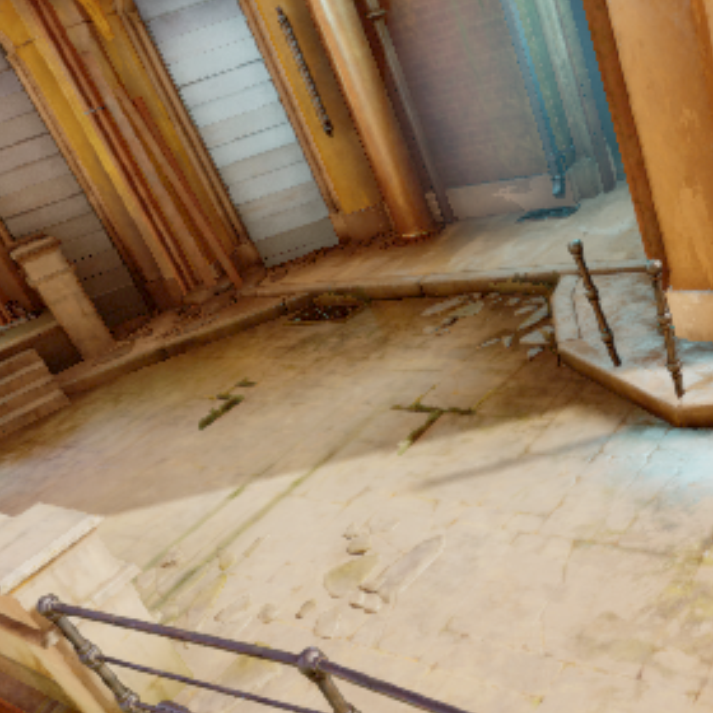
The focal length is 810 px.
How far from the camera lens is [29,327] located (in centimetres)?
1228

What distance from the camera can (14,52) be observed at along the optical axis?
11.7 metres

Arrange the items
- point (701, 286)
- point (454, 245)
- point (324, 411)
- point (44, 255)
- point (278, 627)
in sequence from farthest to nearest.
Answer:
point (44, 255)
point (454, 245)
point (324, 411)
point (701, 286)
point (278, 627)

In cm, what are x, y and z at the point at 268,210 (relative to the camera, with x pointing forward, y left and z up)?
(1235, 112, 206)

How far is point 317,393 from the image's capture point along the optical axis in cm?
809

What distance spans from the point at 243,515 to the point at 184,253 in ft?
21.2

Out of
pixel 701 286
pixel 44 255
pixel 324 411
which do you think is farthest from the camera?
pixel 44 255

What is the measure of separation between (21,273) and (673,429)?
32.6 feet

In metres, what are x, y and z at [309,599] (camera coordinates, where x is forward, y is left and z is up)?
(5.14, 0.25, -1.51)

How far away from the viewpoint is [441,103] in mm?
10383

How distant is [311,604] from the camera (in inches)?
199

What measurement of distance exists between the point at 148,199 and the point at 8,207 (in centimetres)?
216

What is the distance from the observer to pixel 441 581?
4727mm

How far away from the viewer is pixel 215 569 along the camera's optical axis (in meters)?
5.94

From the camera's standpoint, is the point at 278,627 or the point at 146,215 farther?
the point at 146,215

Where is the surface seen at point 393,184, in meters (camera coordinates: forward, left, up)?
(10.70, -0.55, 2.18)

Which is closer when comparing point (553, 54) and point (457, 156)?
point (553, 54)

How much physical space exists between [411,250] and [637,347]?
5.08m

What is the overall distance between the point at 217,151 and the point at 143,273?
80.6 inches

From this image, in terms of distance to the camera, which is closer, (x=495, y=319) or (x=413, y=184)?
(x=495, y=319)

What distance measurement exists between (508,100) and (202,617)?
6925 mm

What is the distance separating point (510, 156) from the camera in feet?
33.0

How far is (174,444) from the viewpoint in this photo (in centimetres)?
833
